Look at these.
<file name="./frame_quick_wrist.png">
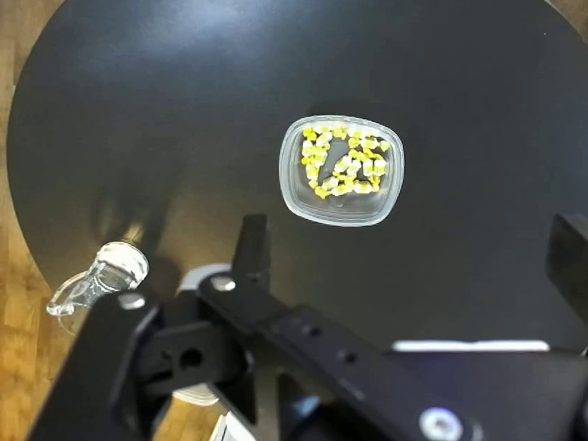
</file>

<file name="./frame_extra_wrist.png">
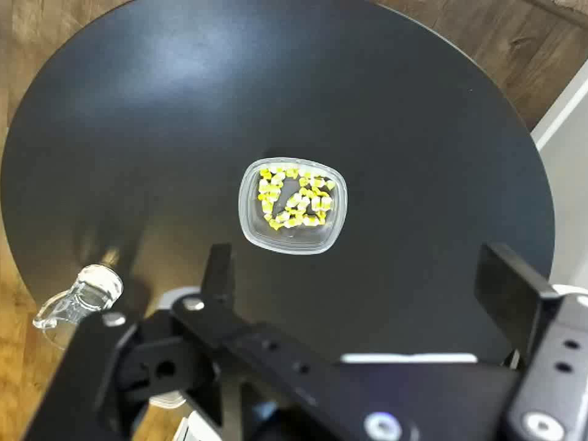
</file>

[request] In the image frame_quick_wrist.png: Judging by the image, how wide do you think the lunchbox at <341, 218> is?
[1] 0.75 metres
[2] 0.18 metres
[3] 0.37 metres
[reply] [2] 0.18 metres
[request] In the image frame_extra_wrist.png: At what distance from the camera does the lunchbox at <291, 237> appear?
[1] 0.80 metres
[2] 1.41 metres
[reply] [1] 0.80 metres
